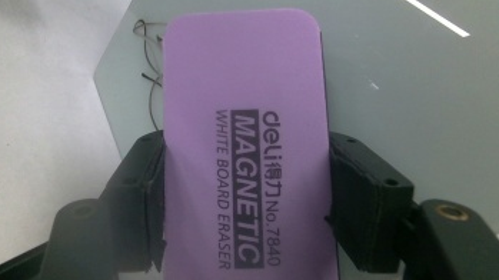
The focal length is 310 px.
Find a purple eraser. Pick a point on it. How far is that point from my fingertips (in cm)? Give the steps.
Where the fingertips would meet: at (241, 153), depth ≈ 11.2 cm
Purple eraser: at (252, 256), depth ≈ 8.3 cm
Forward = object depth - fingertip depth = 8.3 - 11.2 = -2.9 cm
Right of the fingertips ≈ 0.1 cm
Down from the fingertips ≈ 2.6 cm
Straight-line distance = sqrt(forward^2 + right^2 + down^2) = sqrt((-2.9)^2 + 0.1^2 + 2.6^2) = 3.9 cm
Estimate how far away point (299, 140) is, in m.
0.083
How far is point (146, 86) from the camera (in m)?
0.194
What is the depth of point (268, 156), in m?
0.084
